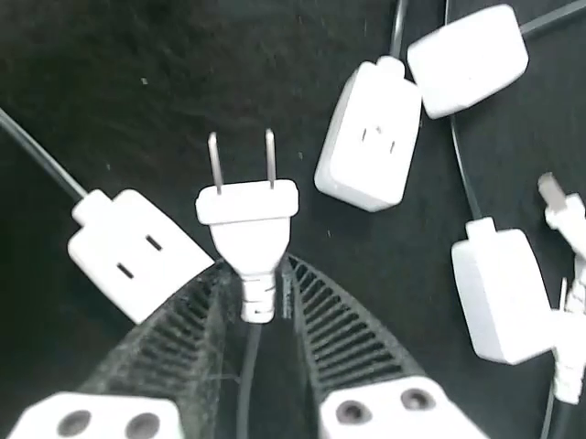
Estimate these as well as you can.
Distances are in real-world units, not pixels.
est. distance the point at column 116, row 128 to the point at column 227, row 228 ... 6.9 cm
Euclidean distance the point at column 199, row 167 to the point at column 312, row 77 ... 5.9 cm
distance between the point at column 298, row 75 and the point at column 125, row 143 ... 7.2 cm
